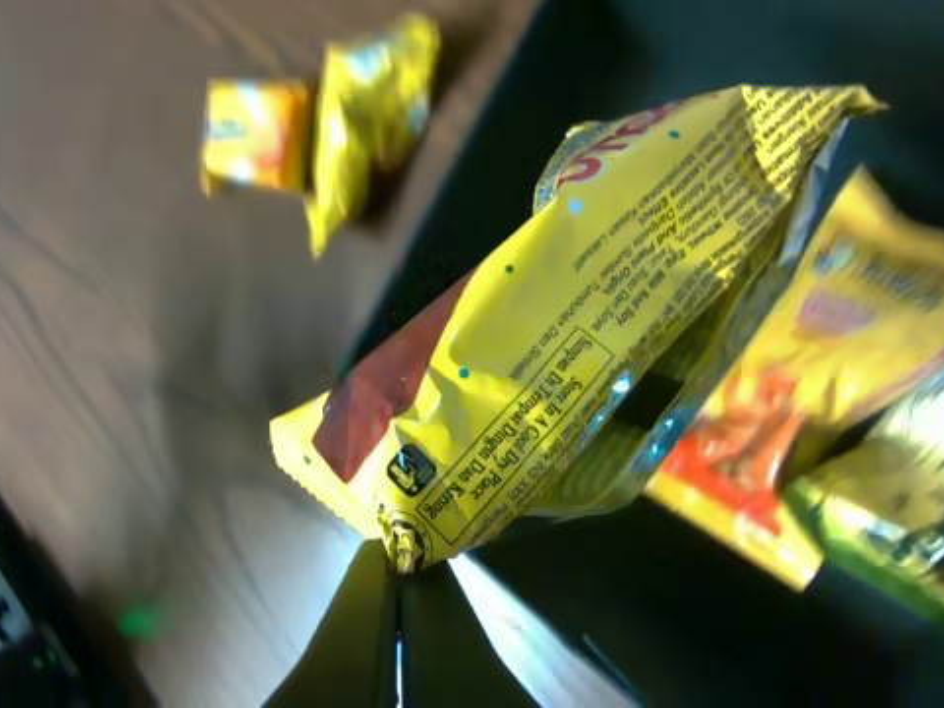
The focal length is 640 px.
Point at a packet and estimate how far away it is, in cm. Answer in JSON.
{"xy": [459, 419], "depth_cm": 8.6}
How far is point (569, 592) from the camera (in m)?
0.210
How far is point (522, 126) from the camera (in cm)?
22.2
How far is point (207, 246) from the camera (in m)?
0.379
